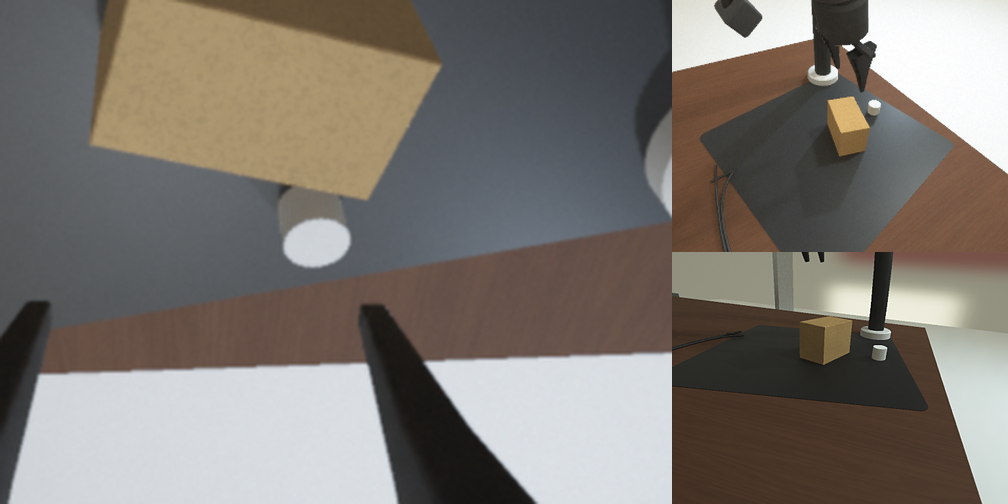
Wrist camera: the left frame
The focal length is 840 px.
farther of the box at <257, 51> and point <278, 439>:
point <278, 439>
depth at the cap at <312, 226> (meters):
0.372
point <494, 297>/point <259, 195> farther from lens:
point <494, 297>
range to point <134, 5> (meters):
0.231
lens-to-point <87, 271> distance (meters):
0.405
